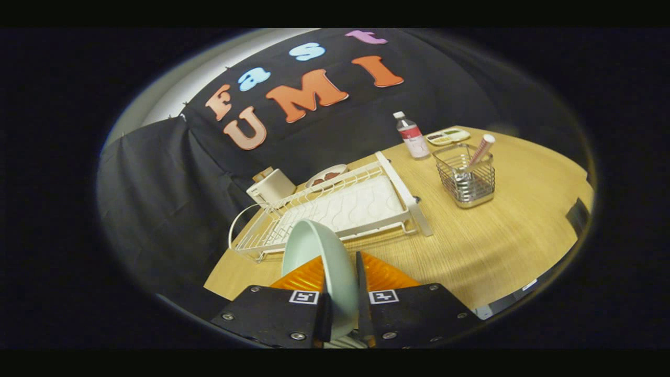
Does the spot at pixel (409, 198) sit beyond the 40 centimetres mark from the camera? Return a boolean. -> False
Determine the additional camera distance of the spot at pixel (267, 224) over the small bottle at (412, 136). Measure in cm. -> 16.4
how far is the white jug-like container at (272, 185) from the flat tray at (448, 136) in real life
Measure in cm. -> 70.2
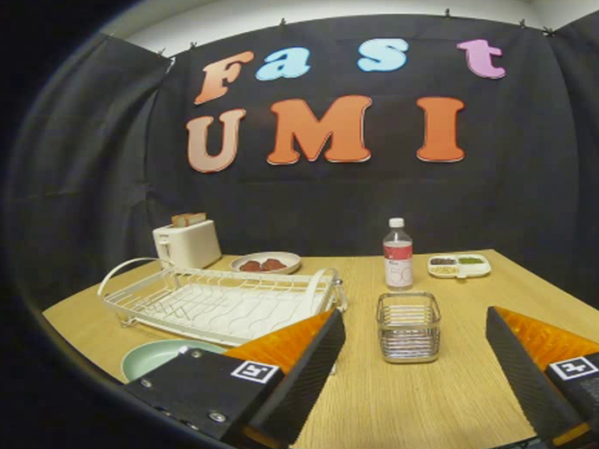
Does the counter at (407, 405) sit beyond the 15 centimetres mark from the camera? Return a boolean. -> True
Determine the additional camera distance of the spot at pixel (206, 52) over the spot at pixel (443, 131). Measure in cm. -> 27.6
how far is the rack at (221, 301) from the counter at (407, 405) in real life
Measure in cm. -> 43.7
